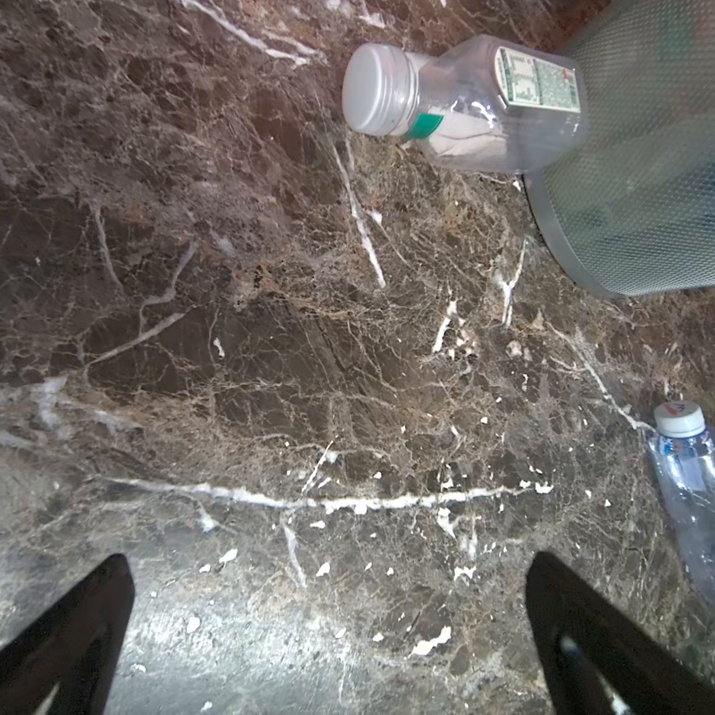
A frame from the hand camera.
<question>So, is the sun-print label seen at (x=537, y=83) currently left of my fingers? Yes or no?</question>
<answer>no</answer>
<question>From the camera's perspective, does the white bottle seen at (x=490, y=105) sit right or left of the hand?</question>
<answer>right</answer>
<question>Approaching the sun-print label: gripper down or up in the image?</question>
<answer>up</answer>
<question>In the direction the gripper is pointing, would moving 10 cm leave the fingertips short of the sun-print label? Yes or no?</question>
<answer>yes</answer>
